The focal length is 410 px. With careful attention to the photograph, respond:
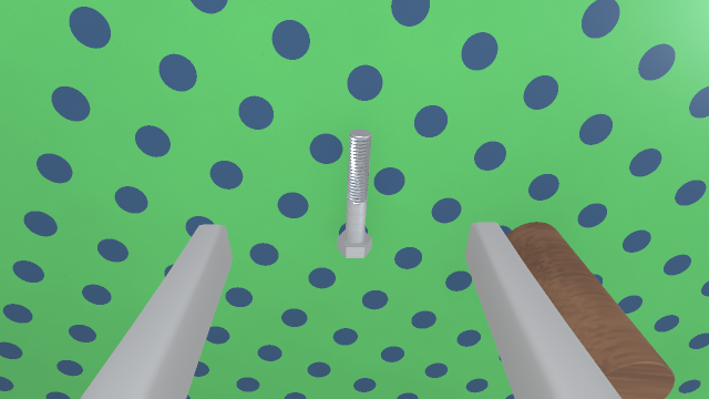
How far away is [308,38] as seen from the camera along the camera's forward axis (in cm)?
13.4

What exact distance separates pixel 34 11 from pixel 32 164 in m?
0.06

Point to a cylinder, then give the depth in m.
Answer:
(593, 314), 0.130 m

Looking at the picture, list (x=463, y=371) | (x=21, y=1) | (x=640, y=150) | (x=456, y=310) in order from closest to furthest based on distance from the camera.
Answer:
(x=21, y=1), (x=640, y=150), (x=456, y=310), (x=463, y=371)

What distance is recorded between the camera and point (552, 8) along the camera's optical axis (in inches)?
5.23

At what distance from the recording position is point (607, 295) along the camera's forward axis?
0.14 meters

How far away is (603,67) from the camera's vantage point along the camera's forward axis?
14.3cm

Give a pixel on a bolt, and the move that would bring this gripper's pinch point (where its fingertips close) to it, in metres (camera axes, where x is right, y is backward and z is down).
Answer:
(357,197), offset (0.002, -0.044, -0.012)

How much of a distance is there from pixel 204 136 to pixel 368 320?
0.12 metres

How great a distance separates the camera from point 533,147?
0.517 feet

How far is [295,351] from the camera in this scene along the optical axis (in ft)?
0.69

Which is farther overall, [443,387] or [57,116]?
[443,387]

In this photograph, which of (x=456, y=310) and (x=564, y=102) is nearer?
(x=564, y=102)

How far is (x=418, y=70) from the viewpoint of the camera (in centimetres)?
14.1

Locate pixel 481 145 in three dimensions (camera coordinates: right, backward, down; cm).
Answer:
(4.8, -15.6, -2.0)

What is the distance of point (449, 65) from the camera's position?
5.54 inches

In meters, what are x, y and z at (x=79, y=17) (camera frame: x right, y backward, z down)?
(-0.086, -0.128, -0.057)

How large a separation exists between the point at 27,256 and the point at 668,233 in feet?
0.91
